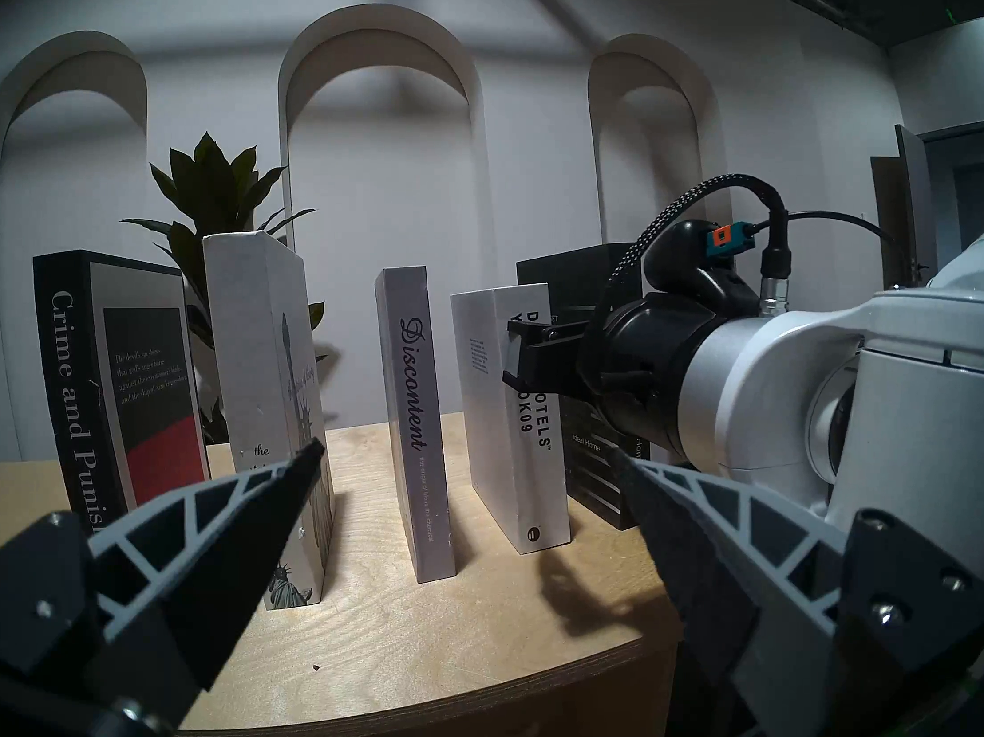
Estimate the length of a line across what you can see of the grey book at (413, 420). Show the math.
True span ≈ 23.8 cm
Opposite edges: (399, 267), (429, 580)
Apparent span = √((429 − 399)² + (580 − 267)²) = 314 px
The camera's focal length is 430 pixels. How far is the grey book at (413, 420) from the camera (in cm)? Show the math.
Distance from the camera = focal length × true span / apparent span = 430 × 23.8 / 314 = 32.6 cm
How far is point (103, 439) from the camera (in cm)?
25.1
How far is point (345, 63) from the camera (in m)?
1.719
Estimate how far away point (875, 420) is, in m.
0.102
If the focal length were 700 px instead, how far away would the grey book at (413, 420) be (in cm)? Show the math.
Distance from the camera = focal length × true span / apparent span = 700 × 23.8 / 314 = 53.1 cm
